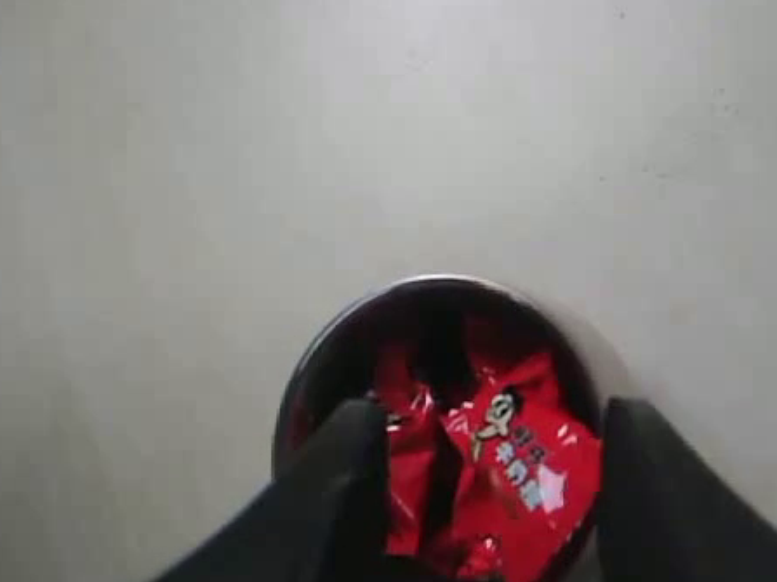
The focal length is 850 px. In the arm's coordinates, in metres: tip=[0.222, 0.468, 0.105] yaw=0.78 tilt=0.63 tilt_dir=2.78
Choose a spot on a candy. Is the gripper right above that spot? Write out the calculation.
Candy: at (524, 483)
Going straight down, the gripper lands at: (564, 449)
Offset right in the image: about -0.008 m
Offset up in the image: about -0.006 m
Image right, in the arm's axes = (cos(yaw), sin(yaw)) = (cos(0.78), sin(0.78)) = (0.711, 0.703)
Image up, in the arm's axes = (-sin(yaw), cos(yaw)) = (-0.703, 0.711)
Move = offset right * image right + offset up * image up = -0.008 * (0.711, 0.703) + (-0.006) * (-0.703, 0.711) = (-0.001, -0.010) m
Target = tip + move = (0.222, 0.468) + (-0.001, -0.010) = (0.221, 0.458) m
Distance to move = sqrt((-0.001)^2 + (-0.010)^2) = 0.010 m
Lined up (within 0.02 m)? 0.010 < 0.02, so yes
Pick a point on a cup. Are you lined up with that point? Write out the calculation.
Cup: at (435, 285)
Going straight down, the gripper lands at: (564, 449)
Offset right in the image: about -0.025 m
Offset up in the image: about 0.032 m
Image right, in the arm's axes = (cos(yaw), sin(yaw)) = (cos(0.78), sin(0.78)) = (0.711, 0.703)
Image up, in the arm's axes = (-sin(yaw), cos(yaw)) = (-0.703, 0.711)
Move = offset right * image right + offset up * image up = -0.025 * (0.711, 0.703) + 0.032 * (-0.703, 0.711) = (-0.040, 0.005) m
Target = tip + move = (0.222, 0.468) + (-0.040, 0.005) = (0.182, 0.473) m
Distance to move = sqrt((-0.040)^2 + 0.005^2) = 0.040 m
Lined up (within 0.02 m)? 0.040 >= 0.02, so no
